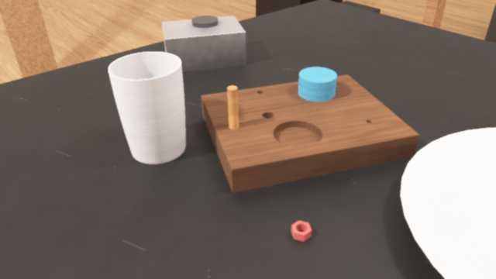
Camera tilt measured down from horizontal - 33 degrees
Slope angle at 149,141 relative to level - 86 degrees
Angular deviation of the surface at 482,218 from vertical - 90 degrees
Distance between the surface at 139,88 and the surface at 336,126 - 7.1 inches
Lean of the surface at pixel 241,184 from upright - 0 degrees
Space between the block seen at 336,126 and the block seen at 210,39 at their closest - 4.7 inches
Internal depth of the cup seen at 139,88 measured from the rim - 3.2 inches
